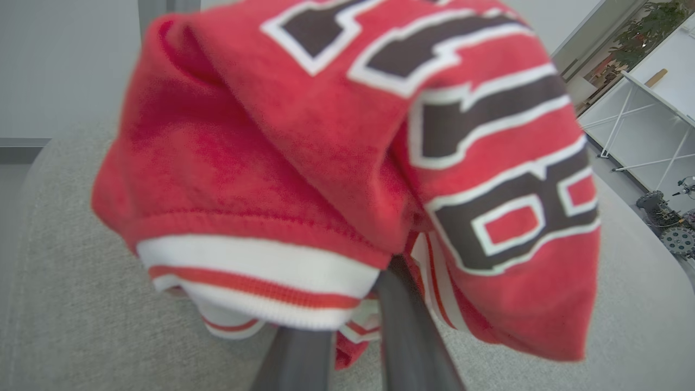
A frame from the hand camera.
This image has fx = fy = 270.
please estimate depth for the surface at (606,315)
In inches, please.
Approximately 11 in
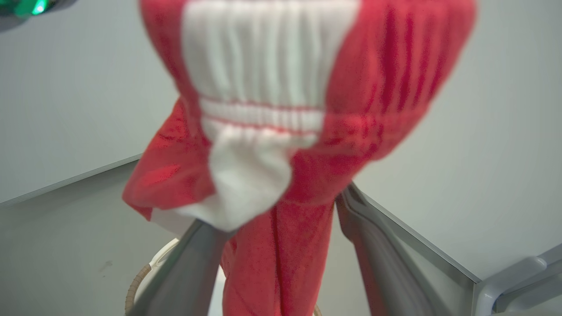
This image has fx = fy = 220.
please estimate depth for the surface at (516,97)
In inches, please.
Approximately 16 in
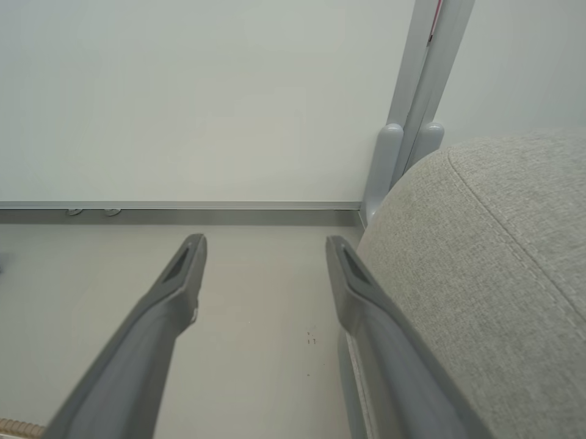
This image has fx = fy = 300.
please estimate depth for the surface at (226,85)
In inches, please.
Approximately 17 in
